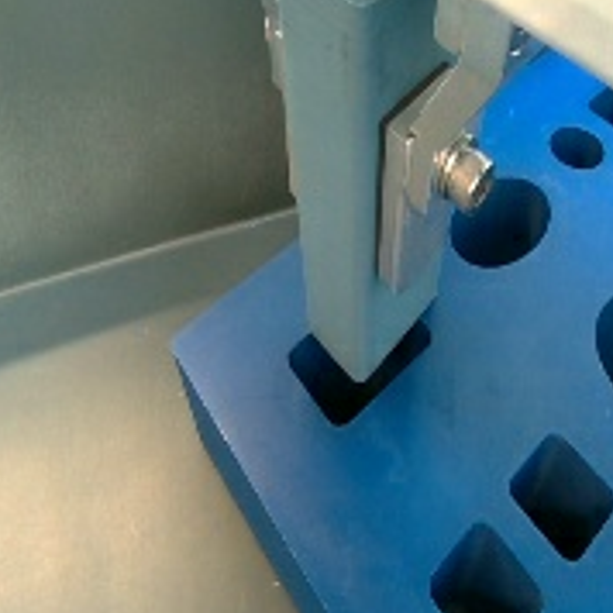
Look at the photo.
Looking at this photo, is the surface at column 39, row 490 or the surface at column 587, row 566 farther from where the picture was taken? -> the surface at column 39, row 490
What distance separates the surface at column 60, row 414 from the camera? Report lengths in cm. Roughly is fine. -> 24 centimetres
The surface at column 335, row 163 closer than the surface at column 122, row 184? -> yes
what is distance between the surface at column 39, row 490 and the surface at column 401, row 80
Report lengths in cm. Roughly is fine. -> 19 centimetres
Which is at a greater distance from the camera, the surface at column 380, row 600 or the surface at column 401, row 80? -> the surface at column 380, row 600
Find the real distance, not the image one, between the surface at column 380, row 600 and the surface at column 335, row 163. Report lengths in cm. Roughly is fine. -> 8 centimetres
